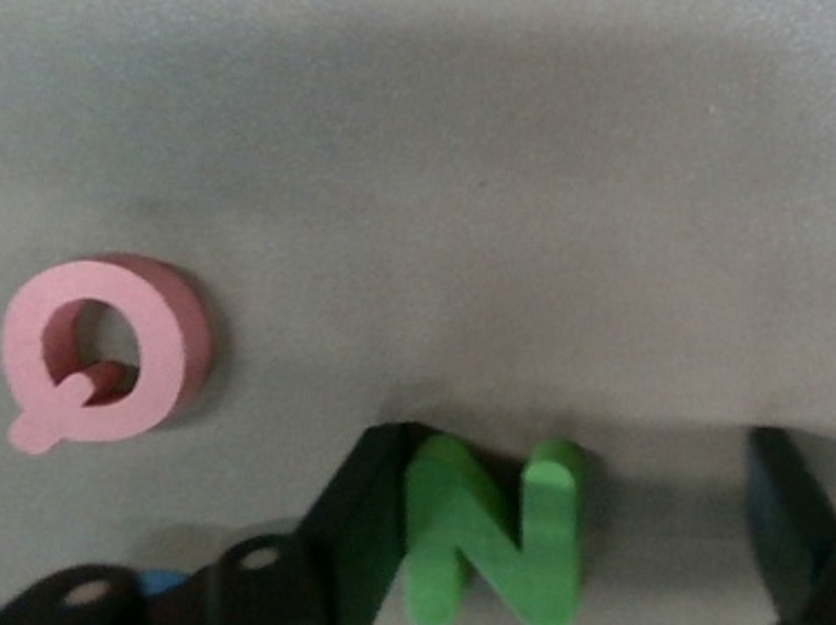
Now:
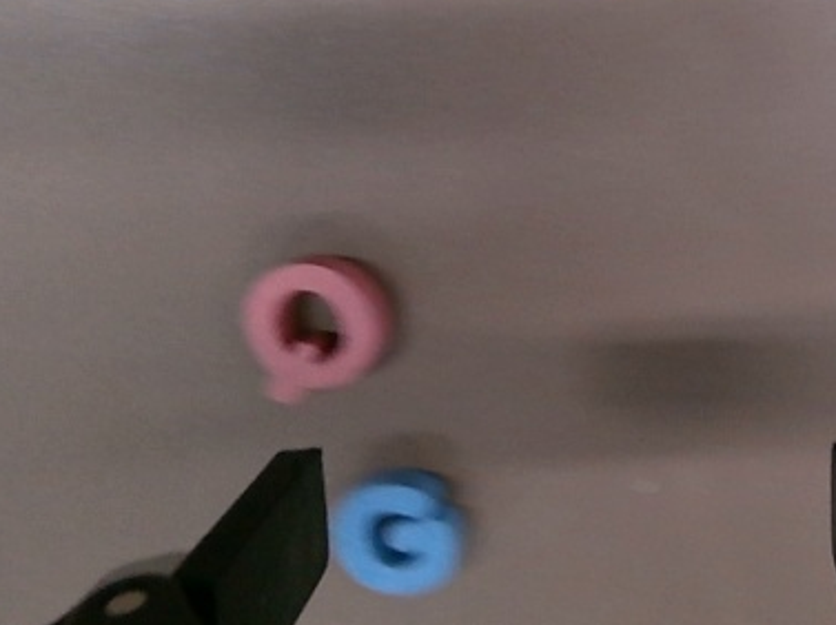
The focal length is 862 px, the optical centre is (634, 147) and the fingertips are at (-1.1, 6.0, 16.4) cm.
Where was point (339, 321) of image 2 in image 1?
[137, 351]
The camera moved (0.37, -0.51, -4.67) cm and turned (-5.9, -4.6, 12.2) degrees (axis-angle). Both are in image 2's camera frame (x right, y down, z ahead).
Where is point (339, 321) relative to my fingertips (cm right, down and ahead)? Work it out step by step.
Match in image 1: (137, 351)
Lens distortion: small
Without the rotation = (137, 351) rotated by (5.9, 4.6, -12.2) degrees = (276, 340)
Disparity in x = 276 - 339 = -63 px
Pixels from centre = 276 - 634 = -358 px
Depth = (focal length * move right - pixels from centre * move ahead) / disparity = (862 * 0.37 - (-358) * (-4.67)) / (-63) = (318.94 - 1671.86) / (-63) = -1352.92 / (-63) = 21.5 cm
Right of the camera = (x - centre x) * depth / focal length = (339 - 634) * 21.5 / 862 = -7.4 cm
Down from the camera = (y - centre y) * depth / focal length = (321 - 147) * 21.5 / 862 = 4.3 cm
Offset = (right, down, depth) - fingertips = (-7.4, 4.3, 21.5) - (-1.1, 6.0, 16.4) = (-6.3, -1.7, 5.1) cm
Between the fingers? no
